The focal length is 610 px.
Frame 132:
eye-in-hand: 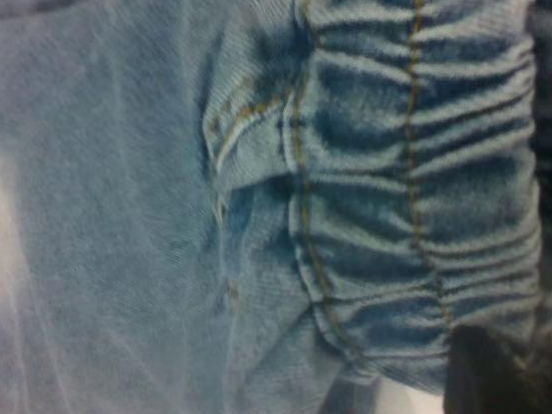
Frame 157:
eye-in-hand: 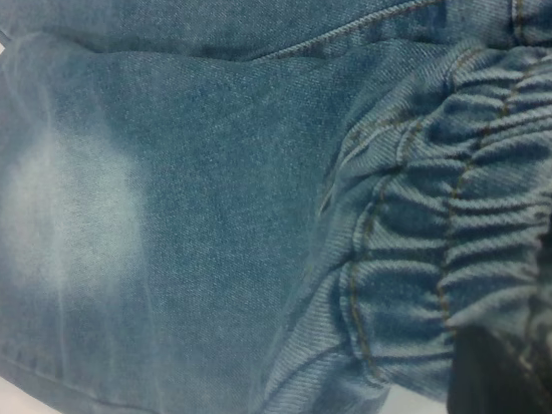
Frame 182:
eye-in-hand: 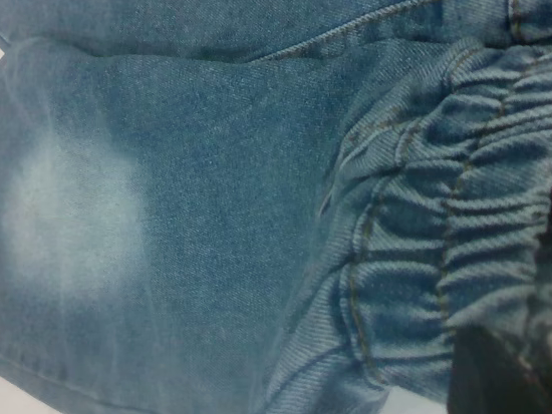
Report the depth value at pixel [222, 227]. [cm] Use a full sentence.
By my estimate, pixel [222, 227] is 27.3 centimeters from the camera.

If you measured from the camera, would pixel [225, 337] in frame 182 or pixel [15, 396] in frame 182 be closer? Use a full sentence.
Looking at pixel [225, 337] in frame 182 and pixel [15, 396] in frame 182, what sits nearer the lens is pixel [225, 337] in frame 182.

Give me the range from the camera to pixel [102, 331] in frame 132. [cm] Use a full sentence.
The distance from the camera to pixel [102, 331] in frame 132 comes out to 24.1 centimeters.

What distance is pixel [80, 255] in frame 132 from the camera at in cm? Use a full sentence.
The camera is separated from pixel [80, 255] in frame 132 by 24.2 centimeters.

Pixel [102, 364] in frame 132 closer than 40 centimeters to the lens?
Yes.

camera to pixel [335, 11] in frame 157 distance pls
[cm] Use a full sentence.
From the lens, pixel [335, 11] in frame 157 is about 23.2 centimeters away.

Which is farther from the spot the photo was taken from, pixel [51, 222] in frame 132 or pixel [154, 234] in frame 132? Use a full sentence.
Comparing pixel [154, 234] in frame 132 and pixel [51, 222] in frame 132, the more distant object is pixel [51, 222] in frame 132.

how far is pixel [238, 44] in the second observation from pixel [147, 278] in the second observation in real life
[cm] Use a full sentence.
The direct distance between pixel [147, 278] in the second observation and pixel [238, 44] in the second observation works out to 12.2 centimeters.

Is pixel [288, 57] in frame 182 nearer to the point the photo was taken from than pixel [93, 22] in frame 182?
Yes.

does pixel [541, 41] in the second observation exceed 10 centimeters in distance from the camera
Yes.

